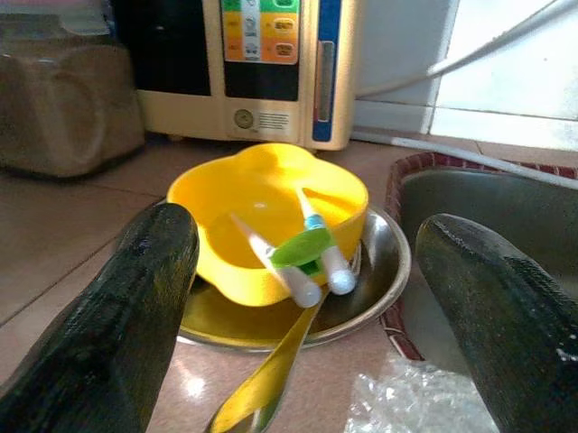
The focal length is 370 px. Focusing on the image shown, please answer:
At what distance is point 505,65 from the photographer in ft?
1.410

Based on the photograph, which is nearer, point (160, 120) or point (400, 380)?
point (400, 380)

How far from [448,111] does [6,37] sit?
45.9cm

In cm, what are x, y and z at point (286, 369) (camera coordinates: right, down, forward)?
(-0.2, 5.4, 12.7)

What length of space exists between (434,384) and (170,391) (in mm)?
113

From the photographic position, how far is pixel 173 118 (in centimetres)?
37.7

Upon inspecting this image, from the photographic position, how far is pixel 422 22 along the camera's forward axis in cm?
43.0

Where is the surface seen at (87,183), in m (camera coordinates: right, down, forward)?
(-0.186, -0.030, 0.329)

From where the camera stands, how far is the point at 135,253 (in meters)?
0.074

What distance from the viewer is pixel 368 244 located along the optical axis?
0.795 ft

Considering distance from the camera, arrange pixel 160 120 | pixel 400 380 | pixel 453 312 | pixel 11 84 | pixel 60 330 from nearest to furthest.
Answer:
1. pixel 60 330
2. pixel 453 312
3. pixel 400 380
4. pixel 11 84
5. pixel 160 120

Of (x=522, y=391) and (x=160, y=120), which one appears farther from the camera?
(x=160, y=120)

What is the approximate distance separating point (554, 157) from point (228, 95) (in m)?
0.389

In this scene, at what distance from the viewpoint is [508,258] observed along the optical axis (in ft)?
0.242

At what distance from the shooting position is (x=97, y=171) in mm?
339

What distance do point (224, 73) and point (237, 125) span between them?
51 mm

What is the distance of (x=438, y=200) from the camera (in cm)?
42.1

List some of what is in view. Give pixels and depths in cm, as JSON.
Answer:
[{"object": "yellow bowl", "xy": [271, 212], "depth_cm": 25.2}, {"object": "green-and-white utensil", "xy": [302, 257], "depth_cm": 15.3}, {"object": "steel dish", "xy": [379, 280], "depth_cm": 20.8}]
